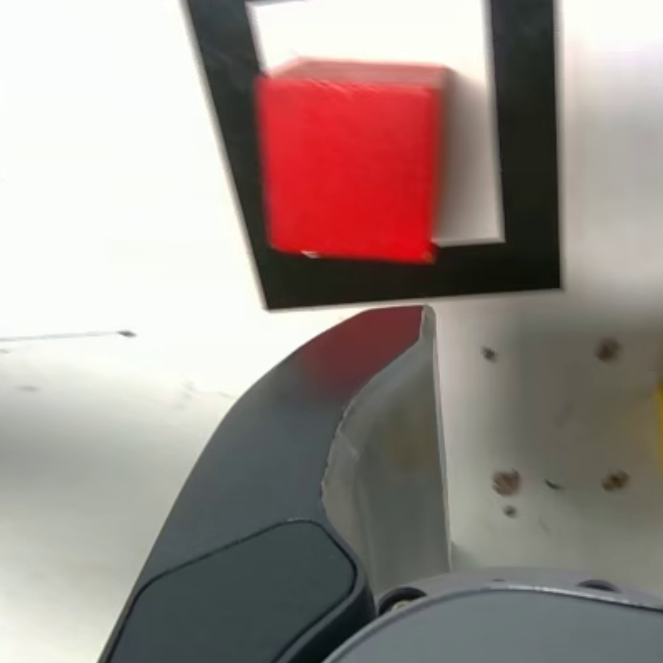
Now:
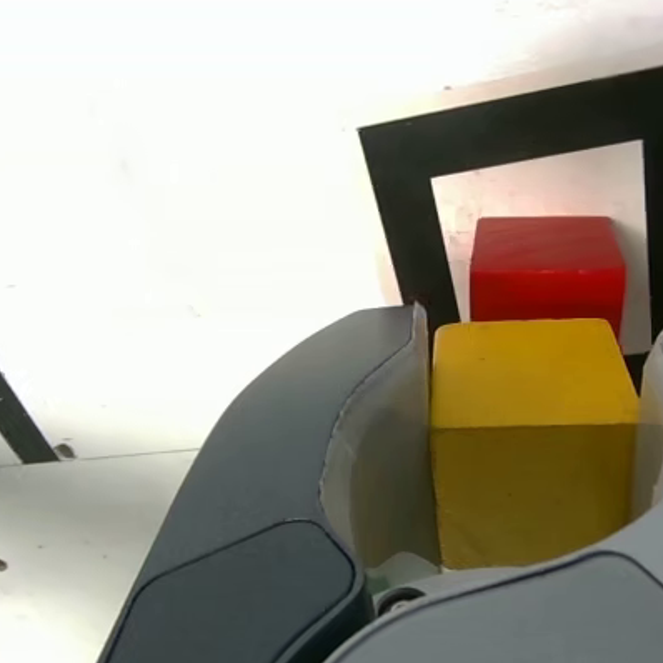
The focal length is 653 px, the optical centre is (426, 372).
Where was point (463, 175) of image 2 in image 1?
[286, 7]
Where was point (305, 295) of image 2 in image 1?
[118, 150]
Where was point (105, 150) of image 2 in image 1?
out of view
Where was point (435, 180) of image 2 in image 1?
[252, 7]
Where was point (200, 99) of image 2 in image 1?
out of view
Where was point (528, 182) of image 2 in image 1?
[358, 18]
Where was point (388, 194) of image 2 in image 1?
[204, 25]
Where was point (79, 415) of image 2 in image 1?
out of view
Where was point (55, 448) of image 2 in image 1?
out of view
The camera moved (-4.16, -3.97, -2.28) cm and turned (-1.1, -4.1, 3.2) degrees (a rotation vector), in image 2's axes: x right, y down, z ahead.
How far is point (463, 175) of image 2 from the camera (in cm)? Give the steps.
In image 1: (286, 7)
Lens distortion: small
With the camera's turn undone = (286, 7) rotated by (1.1, 4.1, -3.2) degrees = (313, 3)
Disparity in y = 3 - 175 = -172 px
Pixels from centre = 3 - 372 = -369 px
Depth = (focal length * move down - pixels from centre * move ahead) / disparity = (653 * (-3.97) - (-369) * (-2.28)) / (-172) = (-2592.41 - 841.32) / (-172) = -3433.73 / (-172) = 20.0 cm
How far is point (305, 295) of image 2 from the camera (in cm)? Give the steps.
In image 1: (118, 150)
Lens distortion: small
With the camera's turn undone = (118, 150) rotated by (1.1, 4.1, -3.2) degrees = (160, 159)
Disparity in x = 160 - 305 = -145 px
Pixels from centre = 160 - 426 = -266 px
Depth = (focal length * move right - pixels from centre * move ahead) / disparity = (653 * (-4.16) - (-266) * (-2.28)) / (-145) = (-2716.48 - 606.48) / (-145) = -3322.96 / (-145) = 22.9 cm
